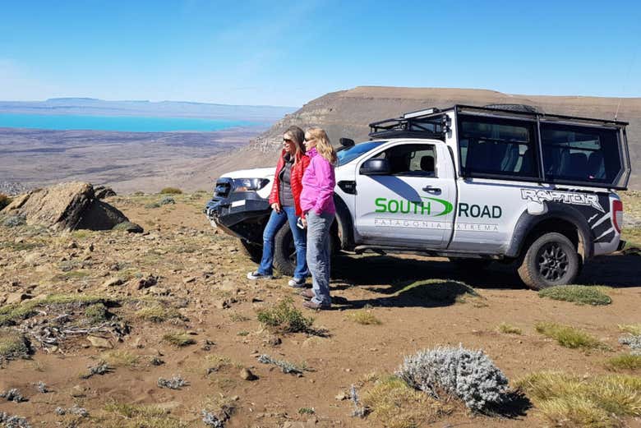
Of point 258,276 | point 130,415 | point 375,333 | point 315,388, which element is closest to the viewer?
point 130,415

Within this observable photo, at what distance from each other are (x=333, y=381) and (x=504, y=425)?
1.47 m

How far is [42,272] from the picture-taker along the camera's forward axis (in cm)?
812

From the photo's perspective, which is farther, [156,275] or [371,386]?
[156,275]

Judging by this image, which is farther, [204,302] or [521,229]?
[521,229]

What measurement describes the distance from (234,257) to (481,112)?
464cm

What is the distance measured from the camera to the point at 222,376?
4836 mm

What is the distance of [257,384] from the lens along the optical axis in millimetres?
4789

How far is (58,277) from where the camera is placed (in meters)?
7.71

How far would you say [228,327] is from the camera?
615 centimetres

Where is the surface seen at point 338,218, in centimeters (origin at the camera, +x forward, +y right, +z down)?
(775, 24, 7)

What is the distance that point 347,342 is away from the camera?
233 inches

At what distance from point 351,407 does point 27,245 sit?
8.09 meters

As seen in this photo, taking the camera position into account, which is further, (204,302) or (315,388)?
(204,302)

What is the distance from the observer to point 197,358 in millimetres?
5211

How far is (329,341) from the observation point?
591cm

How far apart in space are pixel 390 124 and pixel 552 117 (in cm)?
301

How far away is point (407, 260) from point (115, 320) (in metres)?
5.96

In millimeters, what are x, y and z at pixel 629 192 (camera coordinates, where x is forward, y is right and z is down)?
(30094, 16528, -1141)

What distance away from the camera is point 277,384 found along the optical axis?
482cm

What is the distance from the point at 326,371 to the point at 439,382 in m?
1.09

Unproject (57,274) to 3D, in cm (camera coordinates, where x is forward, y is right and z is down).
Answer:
(786, -366, 85)

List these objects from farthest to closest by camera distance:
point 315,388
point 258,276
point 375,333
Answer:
point 258,276 → point 375,333 → point 315,388
